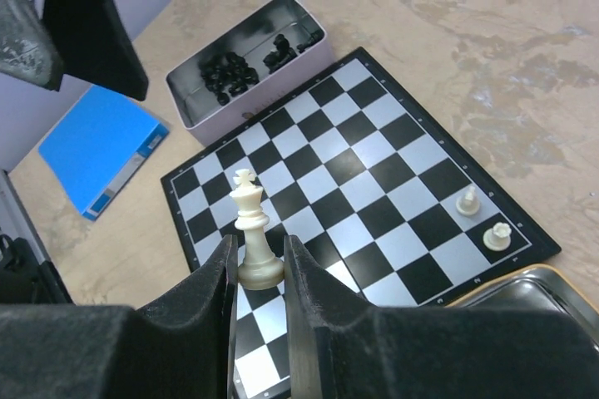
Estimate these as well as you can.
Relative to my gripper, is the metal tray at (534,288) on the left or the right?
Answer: right
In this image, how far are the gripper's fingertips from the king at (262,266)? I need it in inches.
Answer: about 0.7 in
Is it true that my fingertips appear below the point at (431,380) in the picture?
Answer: no
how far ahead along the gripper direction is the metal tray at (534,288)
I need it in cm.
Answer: about 3.5 cm
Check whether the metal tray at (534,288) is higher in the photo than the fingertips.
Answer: no
